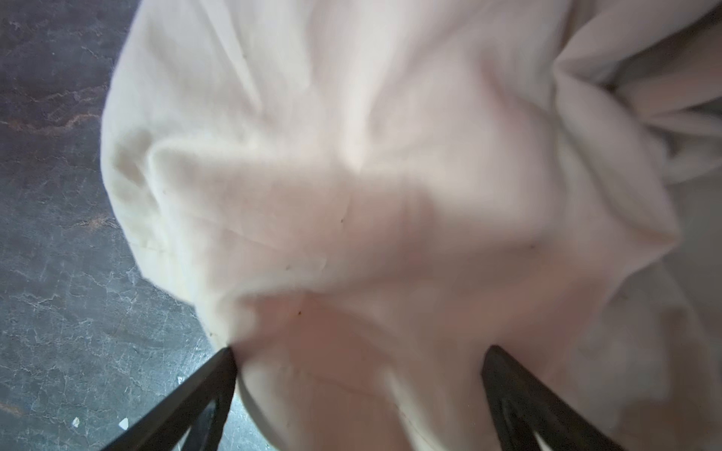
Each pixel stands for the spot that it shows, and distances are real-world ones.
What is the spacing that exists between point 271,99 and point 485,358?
0.413ft

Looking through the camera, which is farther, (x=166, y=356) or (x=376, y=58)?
(x=166, y=356)

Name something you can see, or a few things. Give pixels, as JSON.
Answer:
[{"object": "beige shorts", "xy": [352, 156]}]

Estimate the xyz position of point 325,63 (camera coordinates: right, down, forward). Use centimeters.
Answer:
(-1.2, -5.6, 9.8)

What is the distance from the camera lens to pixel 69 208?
252 millimetres

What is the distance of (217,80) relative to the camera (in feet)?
0.325

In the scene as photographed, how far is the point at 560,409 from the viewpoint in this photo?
0.065 m

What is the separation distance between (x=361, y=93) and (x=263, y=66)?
1.54 inches

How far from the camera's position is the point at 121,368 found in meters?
0.219

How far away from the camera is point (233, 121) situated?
10.1cm

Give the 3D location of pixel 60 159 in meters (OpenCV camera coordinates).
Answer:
(-0.308, -0.058, 0.263)

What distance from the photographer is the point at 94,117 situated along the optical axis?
26.4 centimetres

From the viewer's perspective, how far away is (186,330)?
0.705ft

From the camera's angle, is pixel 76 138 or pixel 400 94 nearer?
pixel 400 94

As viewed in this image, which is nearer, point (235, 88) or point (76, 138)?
point (235, 88)

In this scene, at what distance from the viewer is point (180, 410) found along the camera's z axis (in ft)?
0.224

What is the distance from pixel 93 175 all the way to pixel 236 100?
0.266 metres

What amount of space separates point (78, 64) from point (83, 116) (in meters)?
0.062
